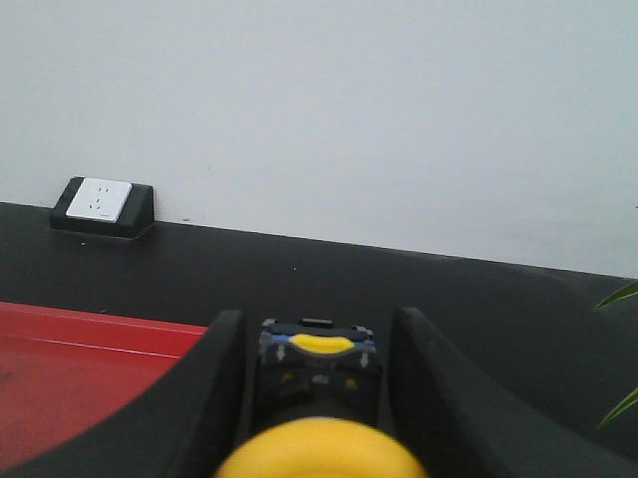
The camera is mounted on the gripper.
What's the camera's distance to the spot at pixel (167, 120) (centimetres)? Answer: 84.8
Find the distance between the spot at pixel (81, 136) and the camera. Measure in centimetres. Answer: 87.5
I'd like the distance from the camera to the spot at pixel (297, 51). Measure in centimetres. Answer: 77.9
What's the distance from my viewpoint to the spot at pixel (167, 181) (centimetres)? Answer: 89.3
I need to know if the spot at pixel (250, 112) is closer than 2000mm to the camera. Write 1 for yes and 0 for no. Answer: 1
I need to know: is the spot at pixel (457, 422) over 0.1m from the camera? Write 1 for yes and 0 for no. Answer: 0
